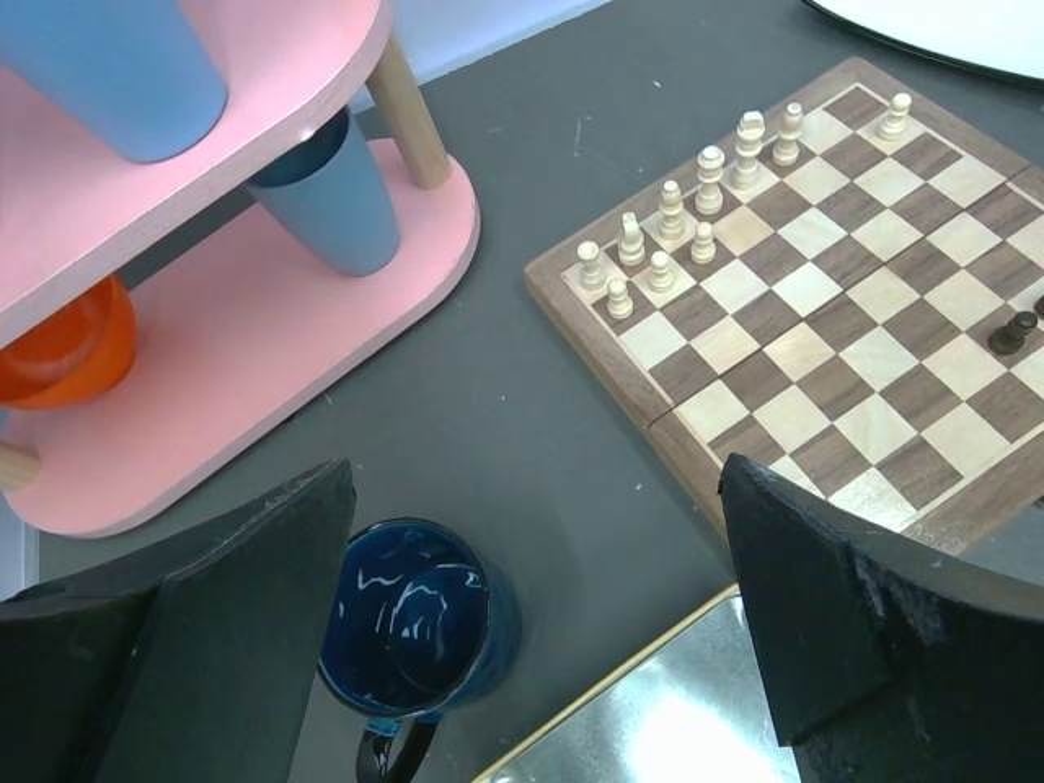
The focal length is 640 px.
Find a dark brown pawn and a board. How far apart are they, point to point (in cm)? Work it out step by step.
Dark brown pawn: pixel (1008, 338), depth ≈ 33.3 cm
Board: pixel (824, 354), depth ≈ 36.2 cm
Gap across the image ≈ 8.5 cm
Depth gap = 36.2 − 33.3 = 2.9 cm
Straight-line distance = √(gap across the image² + depth gap²) = √(8.5² + 2.9²) = 9.0 cm
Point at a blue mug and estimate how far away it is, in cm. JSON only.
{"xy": [421, 640], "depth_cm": 35.7}
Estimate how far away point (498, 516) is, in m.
0.39
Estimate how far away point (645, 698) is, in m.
0.33
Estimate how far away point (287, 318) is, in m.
0.45
